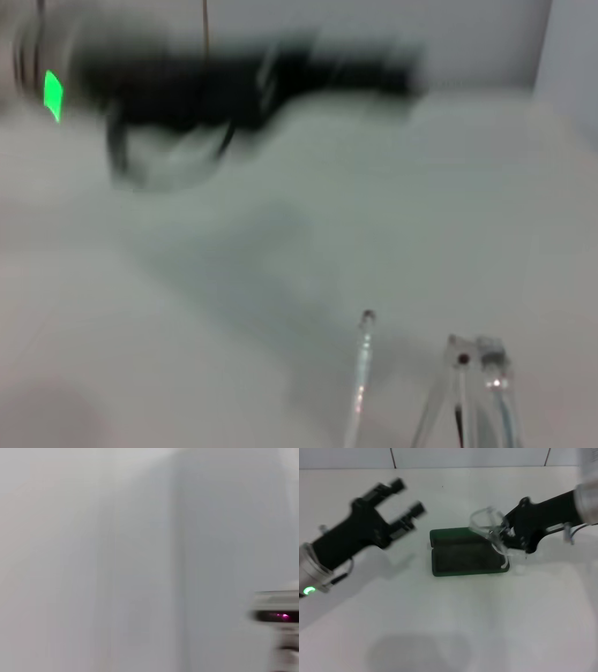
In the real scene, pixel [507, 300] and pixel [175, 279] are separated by 22.3 cm, point to point.
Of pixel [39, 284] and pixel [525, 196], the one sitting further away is pixel [525, 196].
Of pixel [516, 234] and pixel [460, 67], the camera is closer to pixel [516, 234].
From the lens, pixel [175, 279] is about 47.7 cm away.
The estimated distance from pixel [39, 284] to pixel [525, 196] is 37.9 cm.
